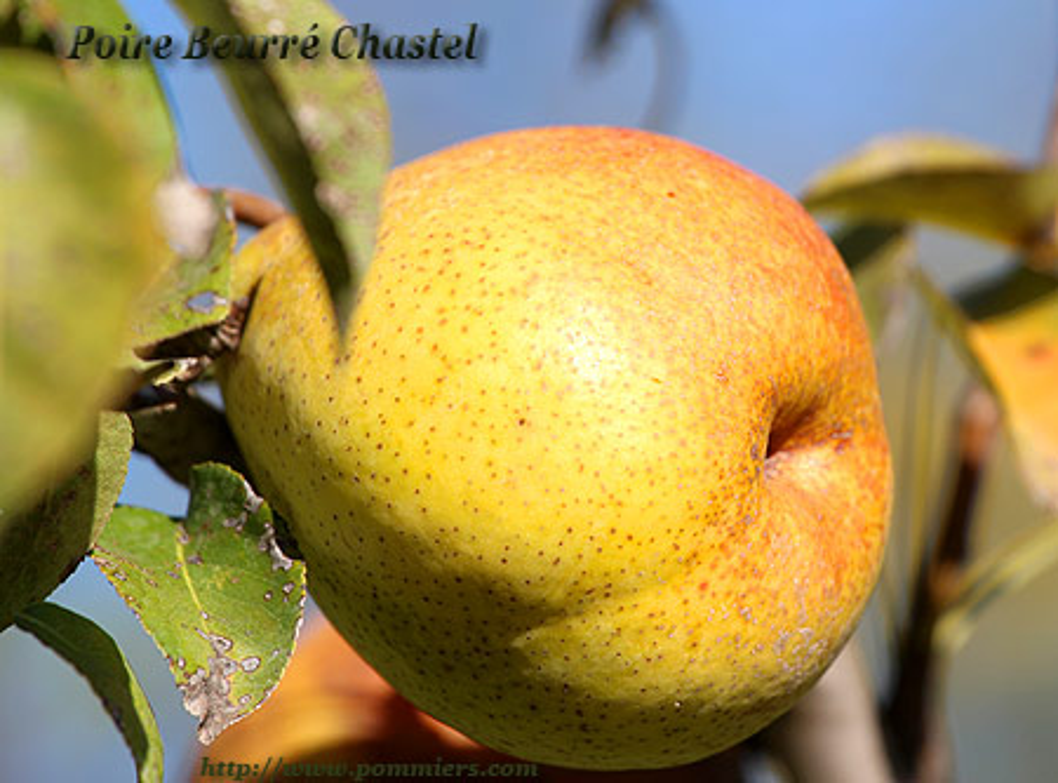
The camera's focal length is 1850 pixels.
Query: How wide does the hand have to open to take the ripe pear at pixel (574, 443)?
Result: approx. 7.8 centimetres
Query: The ripe pear at pixel (574, 443) from the green leaf at pixel (210, 593), distance?
Result: approx. 4.6 centimetres
